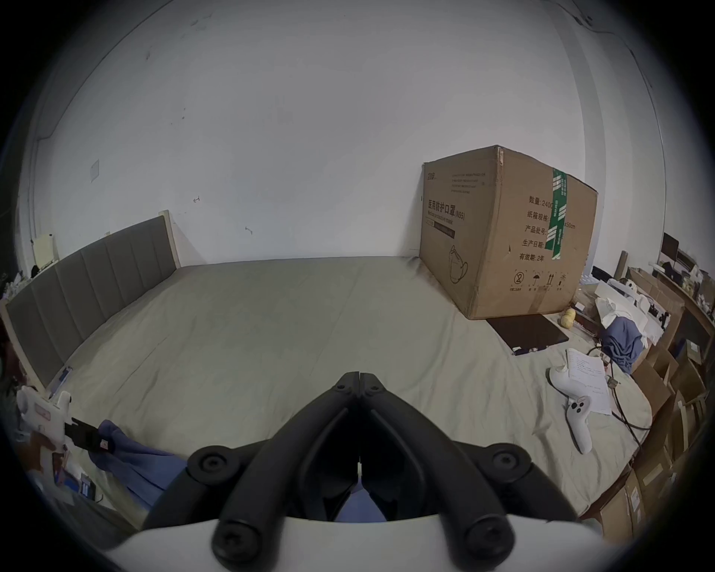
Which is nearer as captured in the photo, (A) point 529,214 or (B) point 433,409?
(B) point 433,409

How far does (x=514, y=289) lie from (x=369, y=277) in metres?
0.54

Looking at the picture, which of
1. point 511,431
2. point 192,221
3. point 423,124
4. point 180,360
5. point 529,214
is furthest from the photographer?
point 192,221

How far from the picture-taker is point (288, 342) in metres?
0.50

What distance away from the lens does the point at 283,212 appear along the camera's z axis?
1009 mm

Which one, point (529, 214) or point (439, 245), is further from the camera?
point (439, 245)

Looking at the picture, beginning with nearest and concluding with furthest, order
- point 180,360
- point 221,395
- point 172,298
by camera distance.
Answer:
point 221,395 < point 180,360 < point 172,298

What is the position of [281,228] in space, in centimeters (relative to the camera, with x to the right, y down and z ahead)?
(-39.8, -30.7, 104.3)

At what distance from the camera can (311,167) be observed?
917mm

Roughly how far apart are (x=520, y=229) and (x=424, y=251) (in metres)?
0.58

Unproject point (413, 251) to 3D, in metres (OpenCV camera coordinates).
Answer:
(0.307, -0.192, 1.126)

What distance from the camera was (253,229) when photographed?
1036 millimetres

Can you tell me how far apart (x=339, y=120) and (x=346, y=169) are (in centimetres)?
26.4

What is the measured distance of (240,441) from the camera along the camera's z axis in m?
0.26

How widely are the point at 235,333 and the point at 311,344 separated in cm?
22.5

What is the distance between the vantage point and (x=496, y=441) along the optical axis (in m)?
0.24

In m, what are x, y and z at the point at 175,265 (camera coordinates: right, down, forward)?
(-1.175, -0.135, 1.040)

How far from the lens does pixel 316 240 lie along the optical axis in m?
1.08

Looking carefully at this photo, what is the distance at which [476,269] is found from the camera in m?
0.55

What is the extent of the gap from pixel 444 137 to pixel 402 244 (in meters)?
0.62

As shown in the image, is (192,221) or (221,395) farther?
(192,221)

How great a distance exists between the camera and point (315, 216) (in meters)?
1.03

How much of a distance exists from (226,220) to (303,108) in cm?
71.8
